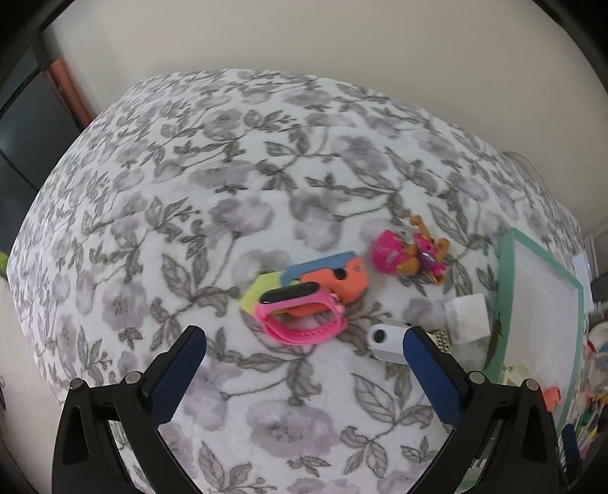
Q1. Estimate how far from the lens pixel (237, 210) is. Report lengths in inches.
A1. 9.1in

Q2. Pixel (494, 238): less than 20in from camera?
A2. yes

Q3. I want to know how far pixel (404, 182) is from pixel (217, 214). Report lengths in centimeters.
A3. 21.4cm

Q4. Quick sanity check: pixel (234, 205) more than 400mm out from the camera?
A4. no

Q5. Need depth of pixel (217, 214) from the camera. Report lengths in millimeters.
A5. 229mm

